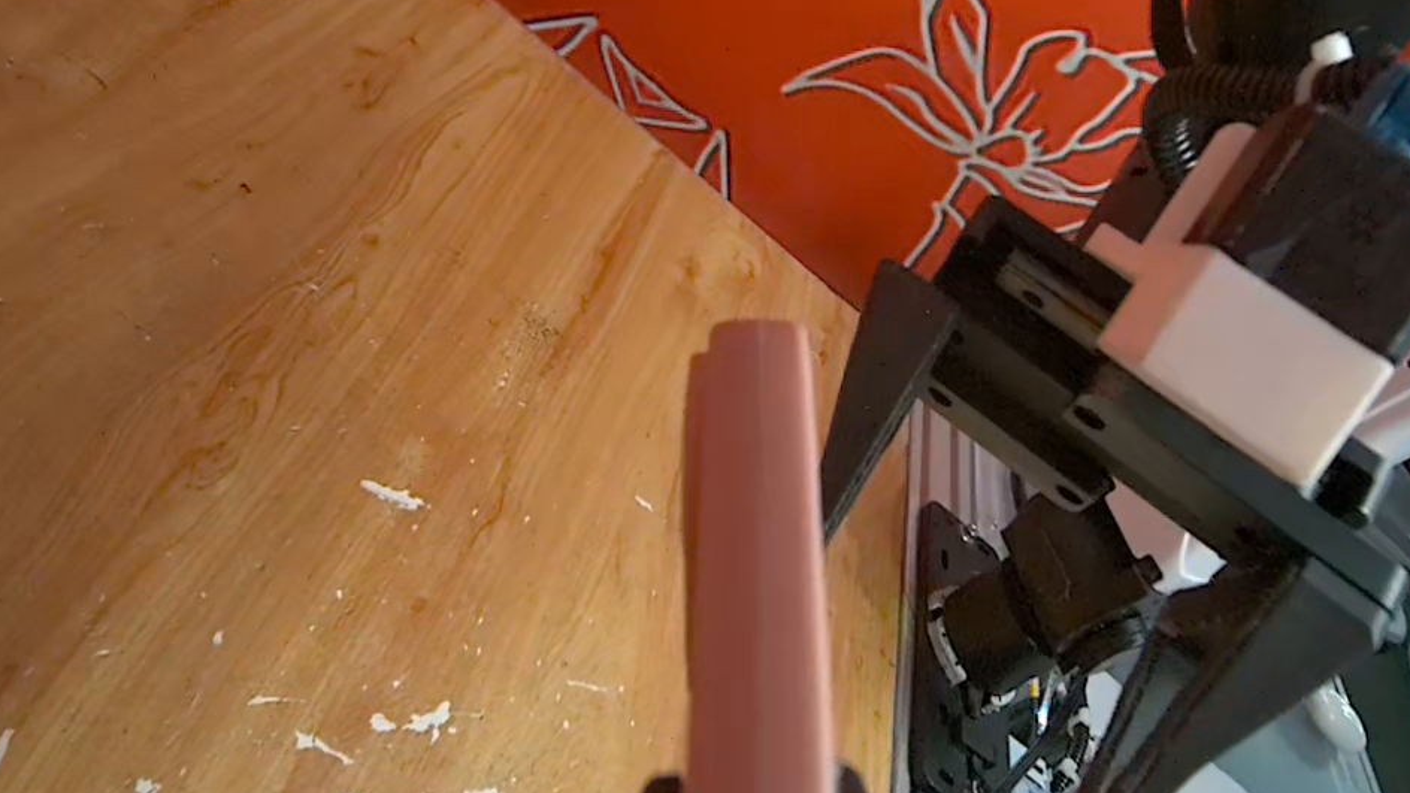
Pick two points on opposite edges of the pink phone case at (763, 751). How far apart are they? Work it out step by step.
True size ≈ 1.1 cm
Edges: (687, 751), (834, 751)
Size in pixels = 834 - 687 = 147 px
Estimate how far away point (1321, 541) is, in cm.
20.5
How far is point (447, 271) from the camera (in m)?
0.541
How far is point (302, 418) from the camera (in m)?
0.434
